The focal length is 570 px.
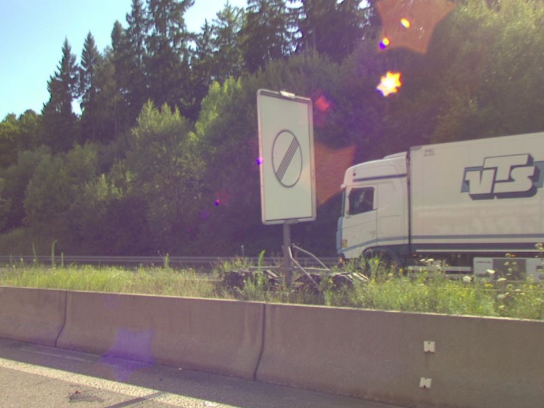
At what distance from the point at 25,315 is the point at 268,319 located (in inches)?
176

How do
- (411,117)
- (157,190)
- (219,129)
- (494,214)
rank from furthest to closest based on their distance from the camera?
(157,190) > (219,129) > (411,117) > (494,214)

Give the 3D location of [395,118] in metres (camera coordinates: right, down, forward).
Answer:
(5.29, -3.64, 27.32)

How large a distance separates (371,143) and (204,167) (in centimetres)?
948

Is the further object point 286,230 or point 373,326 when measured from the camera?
point 286,230

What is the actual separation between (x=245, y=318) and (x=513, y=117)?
820 inches

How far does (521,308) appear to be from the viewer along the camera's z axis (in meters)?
6.20

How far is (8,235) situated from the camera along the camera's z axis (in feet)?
170

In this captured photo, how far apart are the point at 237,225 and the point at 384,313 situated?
94.0 ft

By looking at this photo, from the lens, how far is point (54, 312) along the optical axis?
8.34 m

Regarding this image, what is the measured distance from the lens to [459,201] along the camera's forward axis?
1684cm

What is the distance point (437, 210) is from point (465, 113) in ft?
30.8

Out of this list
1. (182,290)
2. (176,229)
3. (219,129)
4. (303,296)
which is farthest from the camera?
(176,229)

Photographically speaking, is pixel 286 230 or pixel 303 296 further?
pixel 286 230

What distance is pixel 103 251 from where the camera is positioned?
37.3 meters

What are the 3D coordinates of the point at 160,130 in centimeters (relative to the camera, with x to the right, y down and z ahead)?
(-690, -444, 3522)

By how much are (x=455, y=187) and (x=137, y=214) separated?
77.3 ft

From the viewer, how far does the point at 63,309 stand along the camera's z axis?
27.1 ft

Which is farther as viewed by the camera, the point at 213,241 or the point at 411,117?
the point at 213,241

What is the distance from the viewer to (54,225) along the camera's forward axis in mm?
44680

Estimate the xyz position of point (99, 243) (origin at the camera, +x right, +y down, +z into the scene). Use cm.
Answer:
(-1146, 247, 3693)

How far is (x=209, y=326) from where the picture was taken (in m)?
6.79

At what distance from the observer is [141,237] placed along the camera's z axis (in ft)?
126
